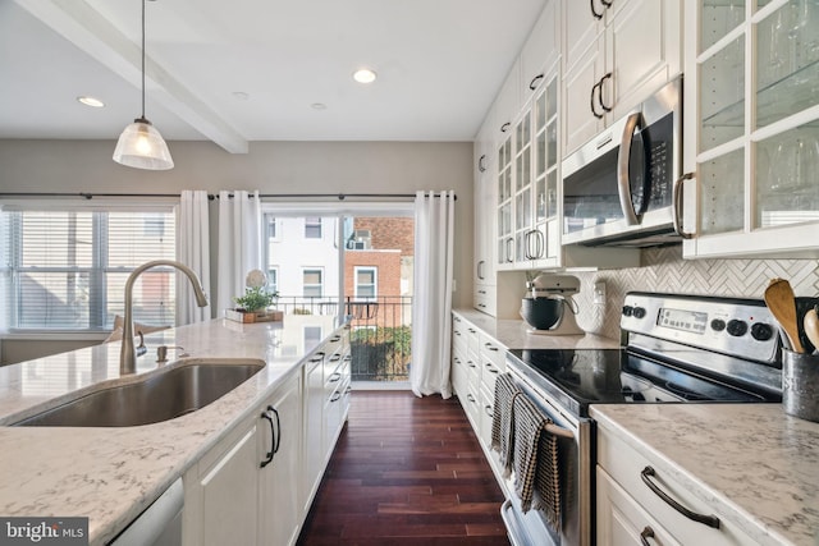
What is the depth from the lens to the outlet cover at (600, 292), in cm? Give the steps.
Edges: (599, 280), (599, 305)
Real size across the view: about 13.9 cm
Size in pixels = 305 - 280 = 25 px
Focal length: about 360 px
Distance from the camera = focal length * real size / size in pixels = 360 * 13.9 / 25 = 200.2 cm
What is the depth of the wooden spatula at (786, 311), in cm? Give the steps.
Edges: (769, 281), (804, 351)
Real size across the view: about 18.3 cm
Size in pixels = sqrt((804 - 769)^2 + (351 - 281)^2) = 78 px
Distance from the camera = focal length * real size / size in pixels = 360 * 18.3 / 78 = 84.5 cm
